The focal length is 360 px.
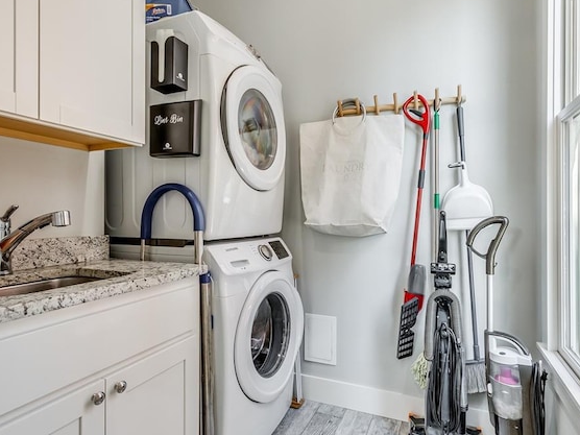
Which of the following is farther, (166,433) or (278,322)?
(278,322)

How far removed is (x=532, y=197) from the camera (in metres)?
1.79

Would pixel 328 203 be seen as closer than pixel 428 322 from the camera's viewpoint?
No

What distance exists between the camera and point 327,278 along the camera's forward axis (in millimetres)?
2200

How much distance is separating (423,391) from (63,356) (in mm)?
1817

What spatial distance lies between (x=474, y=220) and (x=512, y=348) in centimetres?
63

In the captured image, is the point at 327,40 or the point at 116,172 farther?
the point at 327,40

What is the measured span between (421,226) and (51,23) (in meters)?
1.85

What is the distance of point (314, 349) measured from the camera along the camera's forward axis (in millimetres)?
2220

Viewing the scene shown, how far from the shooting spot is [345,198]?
1979 millimetres

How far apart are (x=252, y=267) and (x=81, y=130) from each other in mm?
849

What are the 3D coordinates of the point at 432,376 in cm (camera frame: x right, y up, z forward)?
(67, -75, 166)

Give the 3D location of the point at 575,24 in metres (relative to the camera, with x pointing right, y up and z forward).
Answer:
(1.18, 0.80, 1.46)

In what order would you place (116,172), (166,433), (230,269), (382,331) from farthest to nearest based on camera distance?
1. (382,331)
2. (116,172)
3. (230,269)
4. (166,433)

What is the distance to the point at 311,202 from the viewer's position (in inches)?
82.2

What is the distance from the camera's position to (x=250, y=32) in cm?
244

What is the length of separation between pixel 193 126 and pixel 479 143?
4.80ft

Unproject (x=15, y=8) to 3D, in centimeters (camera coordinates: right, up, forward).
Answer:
(-79, 60, 104)

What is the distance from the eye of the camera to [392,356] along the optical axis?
2.05 meters

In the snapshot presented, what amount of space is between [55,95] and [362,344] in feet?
6.27

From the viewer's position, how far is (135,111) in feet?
4.82

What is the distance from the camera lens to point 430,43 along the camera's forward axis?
6.50 feet

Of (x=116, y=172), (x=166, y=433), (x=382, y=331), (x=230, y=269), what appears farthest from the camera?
(x=382, y=331)
